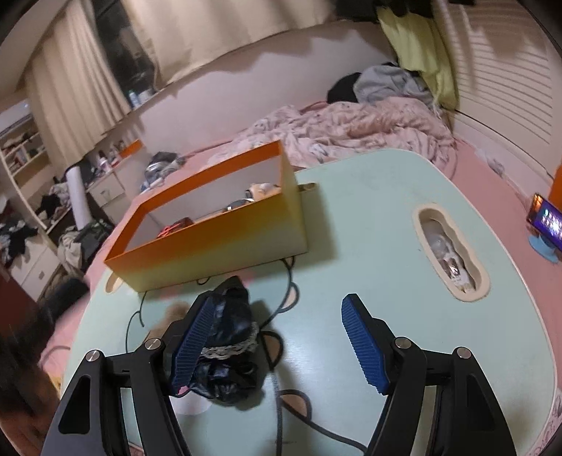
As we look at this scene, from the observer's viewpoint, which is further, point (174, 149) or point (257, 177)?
point (174, 149)

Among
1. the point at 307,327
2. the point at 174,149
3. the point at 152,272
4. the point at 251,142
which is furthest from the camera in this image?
the point at 174,149

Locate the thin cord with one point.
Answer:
(129, 325)

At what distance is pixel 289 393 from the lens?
0.116 metres

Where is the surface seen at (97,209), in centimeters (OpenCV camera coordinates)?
(-146.4, -17.4, 136.1)

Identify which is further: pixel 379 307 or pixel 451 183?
pixel 451 183

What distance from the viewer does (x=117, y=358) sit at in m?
0.060

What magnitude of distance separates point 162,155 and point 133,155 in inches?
9.33

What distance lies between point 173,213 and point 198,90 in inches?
51.49

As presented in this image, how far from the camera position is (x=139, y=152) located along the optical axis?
4.568 ft

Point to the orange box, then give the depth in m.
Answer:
[211, 243], 0.192 m

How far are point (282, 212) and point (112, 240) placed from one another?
1186 mm

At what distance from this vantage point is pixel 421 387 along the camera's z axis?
0.045 m

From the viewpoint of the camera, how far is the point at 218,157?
3.152ft

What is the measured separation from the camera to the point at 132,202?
1299mm

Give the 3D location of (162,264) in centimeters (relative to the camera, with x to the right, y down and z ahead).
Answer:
(-12.5, 3.7, 21.3)

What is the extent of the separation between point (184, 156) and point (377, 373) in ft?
5.597

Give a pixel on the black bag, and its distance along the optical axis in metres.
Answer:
(233, 342), 0.130 metres

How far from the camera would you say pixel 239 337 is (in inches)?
5.20

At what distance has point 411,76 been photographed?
757mm
